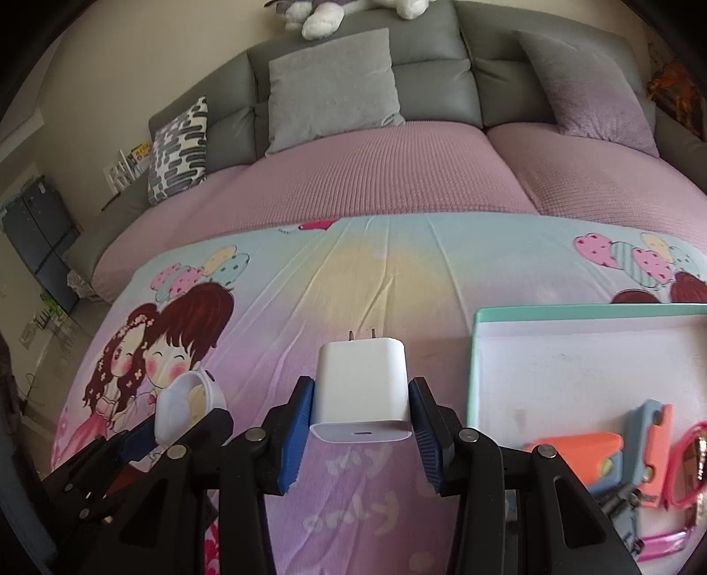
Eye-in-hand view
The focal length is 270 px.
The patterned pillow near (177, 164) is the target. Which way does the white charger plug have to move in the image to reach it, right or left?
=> left
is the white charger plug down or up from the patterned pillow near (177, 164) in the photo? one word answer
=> down
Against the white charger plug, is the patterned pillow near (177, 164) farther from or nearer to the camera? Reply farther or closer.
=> farther
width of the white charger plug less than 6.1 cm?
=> yes
